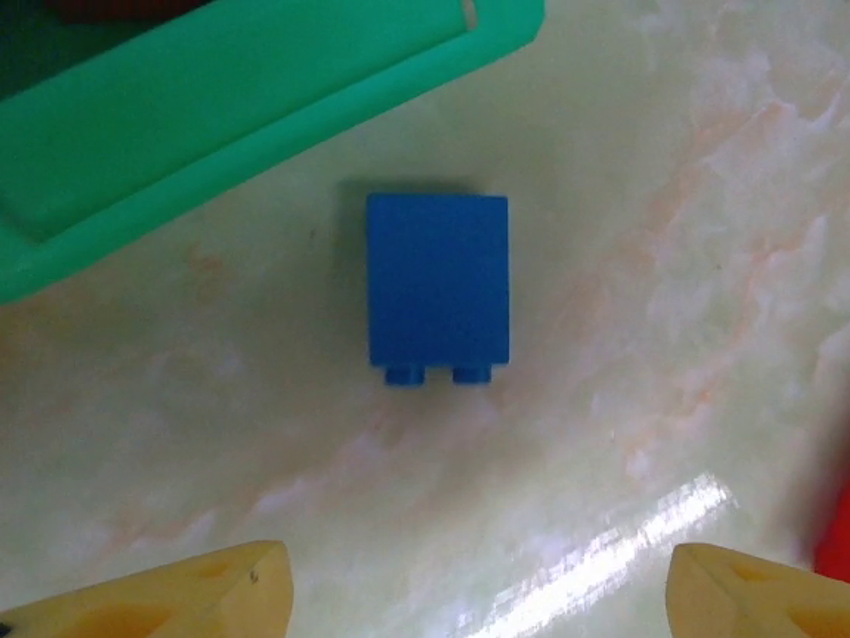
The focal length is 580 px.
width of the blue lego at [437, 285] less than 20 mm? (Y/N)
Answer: N
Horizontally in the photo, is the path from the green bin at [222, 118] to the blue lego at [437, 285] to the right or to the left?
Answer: right
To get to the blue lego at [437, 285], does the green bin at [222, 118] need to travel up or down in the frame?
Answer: down
